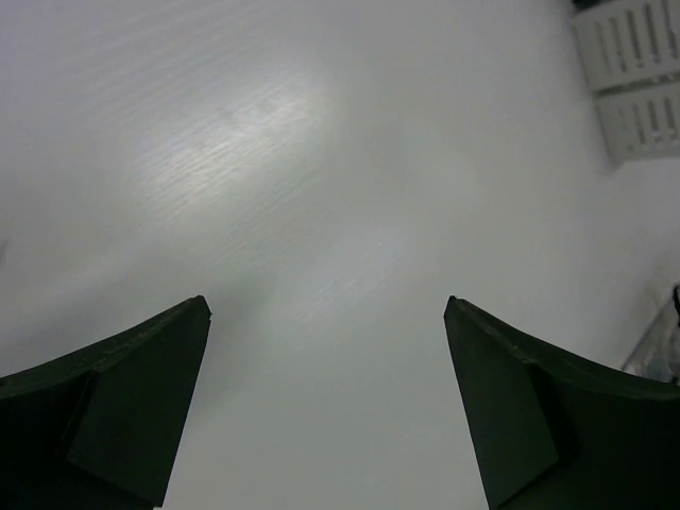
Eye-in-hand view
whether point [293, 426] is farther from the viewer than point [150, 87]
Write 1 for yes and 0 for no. 1
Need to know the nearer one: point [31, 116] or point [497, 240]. Point [31, 116] sits closer.
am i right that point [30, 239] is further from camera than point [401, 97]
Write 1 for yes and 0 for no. 0
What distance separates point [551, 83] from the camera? Approximately 38.1 centimetres.
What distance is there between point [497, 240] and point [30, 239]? Around 33.0 centimetres, point to point.
